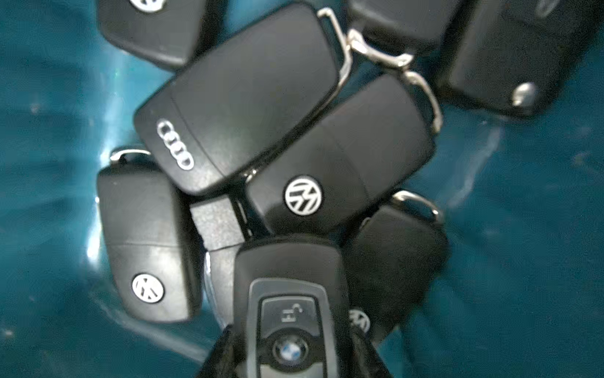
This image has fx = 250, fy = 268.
> What's the depth of the spot at pixel column 201, row 280 in this frame? Tell me briefly.
Around 0.101 m.
> What's the depth of the storage box at column 35, row 126 in this frame? Tell me briefly.
Around 0.082 m.
> What's the depth of the spot at pixel column 184, row 65 in this frame? Tell me briefly.
Around 0.072 m.
> What's the depth of the spot at pixel column 165, row 329 in this frame? Tell me briefly.
Around 0.114 m.
